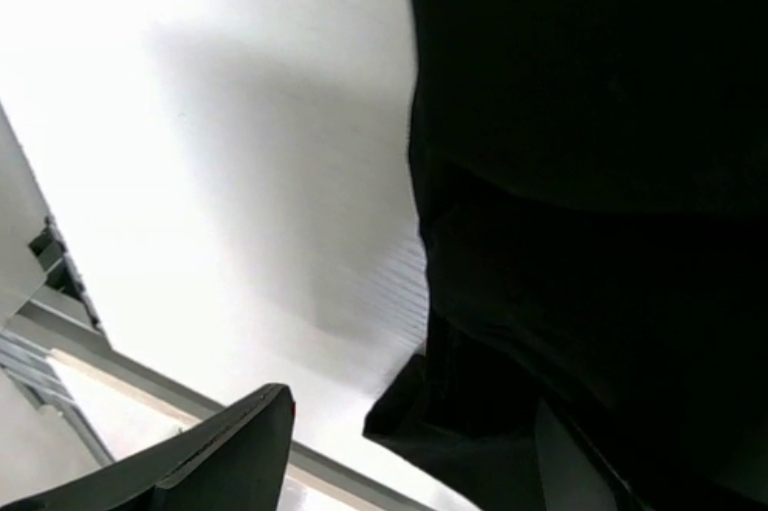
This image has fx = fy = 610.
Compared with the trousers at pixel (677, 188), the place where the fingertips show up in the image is lower.
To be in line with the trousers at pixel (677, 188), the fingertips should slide 3.9 centimeters to the right.
